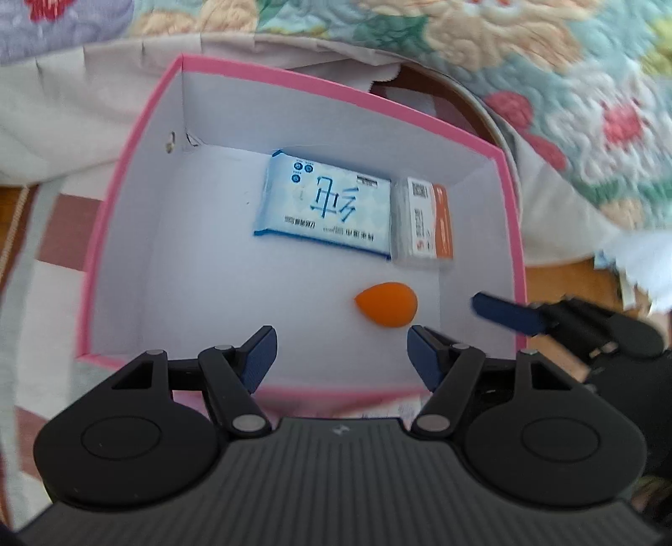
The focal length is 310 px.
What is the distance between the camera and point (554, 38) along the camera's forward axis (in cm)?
11.3

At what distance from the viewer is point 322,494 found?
4.1 cm

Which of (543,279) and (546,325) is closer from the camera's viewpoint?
(546,325)

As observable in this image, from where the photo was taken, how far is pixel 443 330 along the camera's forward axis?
264 mm

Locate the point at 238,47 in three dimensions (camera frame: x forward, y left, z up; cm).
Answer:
(16.7, 6.7, 14.2)

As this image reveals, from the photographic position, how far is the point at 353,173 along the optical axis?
253mm

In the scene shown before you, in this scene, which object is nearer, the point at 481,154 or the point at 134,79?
the point at 134,79

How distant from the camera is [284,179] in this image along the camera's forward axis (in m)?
0.228

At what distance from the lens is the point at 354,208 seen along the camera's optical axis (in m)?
0.248

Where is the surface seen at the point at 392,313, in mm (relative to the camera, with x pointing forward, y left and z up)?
(240, -43, -42)

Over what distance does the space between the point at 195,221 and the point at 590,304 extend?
272 millimetres

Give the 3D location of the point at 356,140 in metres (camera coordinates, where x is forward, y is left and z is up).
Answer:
(0.220, -0.014, 0.088)

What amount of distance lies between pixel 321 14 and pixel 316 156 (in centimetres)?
11.3

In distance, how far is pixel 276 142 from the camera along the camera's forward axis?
22.4 centimetres

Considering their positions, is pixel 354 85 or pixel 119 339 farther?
pixel 354 85

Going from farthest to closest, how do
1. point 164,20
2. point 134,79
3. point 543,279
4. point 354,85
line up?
point 543,279 → point 354,85 → point 134,79 → point 164,20

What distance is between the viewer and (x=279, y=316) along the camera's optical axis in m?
0.223

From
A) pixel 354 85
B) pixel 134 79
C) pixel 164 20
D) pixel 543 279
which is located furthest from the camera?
pixel 543 279

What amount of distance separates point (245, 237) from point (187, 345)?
8.9cm

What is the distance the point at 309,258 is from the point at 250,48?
0.162 metres

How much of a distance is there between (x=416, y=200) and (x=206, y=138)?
0.586ft

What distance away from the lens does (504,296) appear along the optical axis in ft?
0.679

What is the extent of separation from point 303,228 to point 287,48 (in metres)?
0.134
